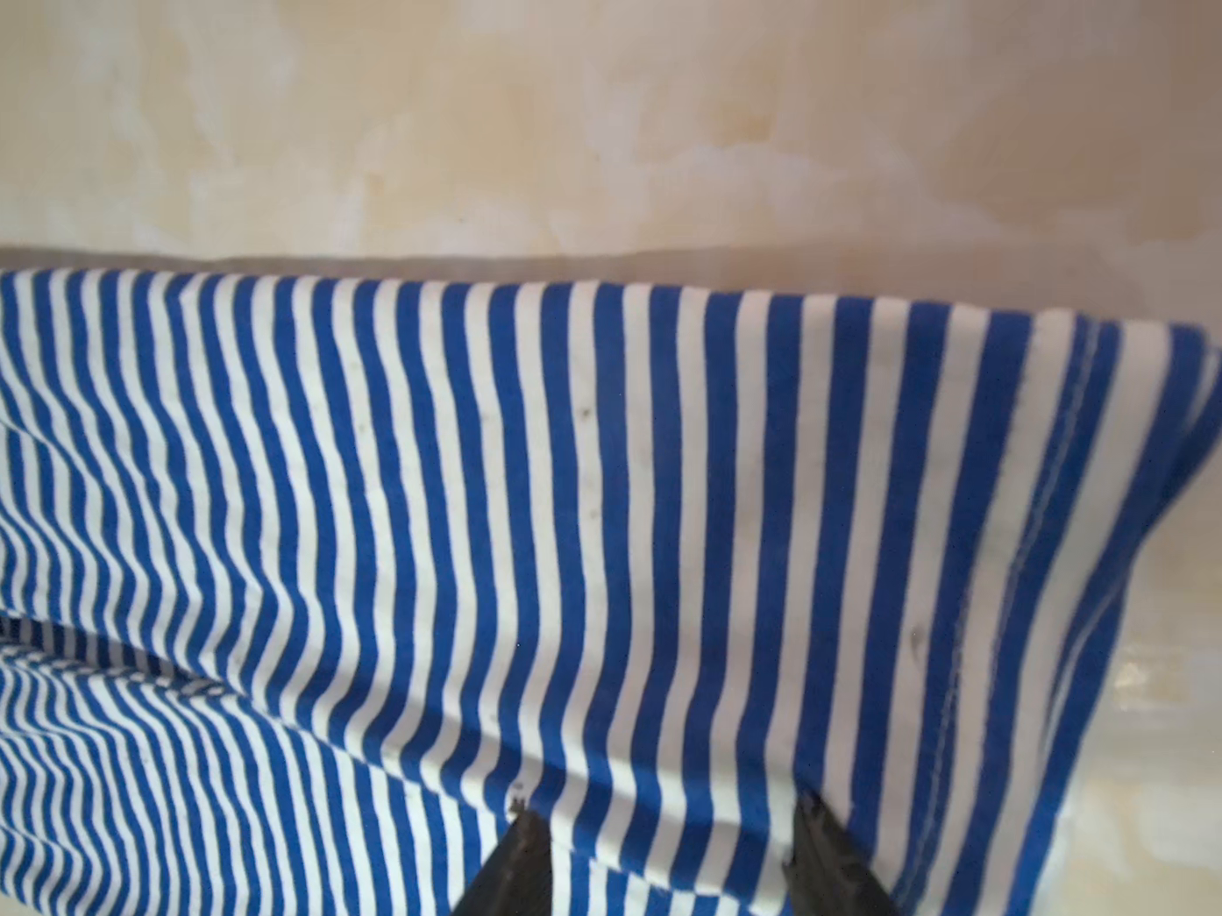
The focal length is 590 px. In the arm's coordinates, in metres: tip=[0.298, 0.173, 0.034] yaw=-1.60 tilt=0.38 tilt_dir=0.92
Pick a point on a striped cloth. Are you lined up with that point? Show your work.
Striped cloth: at (579, 500)
Where the gripper would land: (705, 782)
Offset right in the image ≈ -0.024 m
Offset up in the image ≈ 0.047 m
Image right, in the arm's axes = (cos(yaw), sin(yaw)) = (cos(-1.60), sin(-1.60)) = (-0.029, -1.000)
Image up, in the arm's axes = (-sin(yaw), cos(yaw)) = (1.000, -0.029)
Move = offset right × image right + offset up × image up = -0.024 × (-0.029, -1.000) + 0.047 × (1.000, -0.029) = (0.048, 0.023) m
Target = tip + move = (0.298, 0.173) + (0.048, 0.023) = (0.346, 0.196) m
Length of the move = √(0.048² + 0.023²) = 0.053 m
Lined up (within 0.02 m)? 0.053 ≥ 0.02, so no
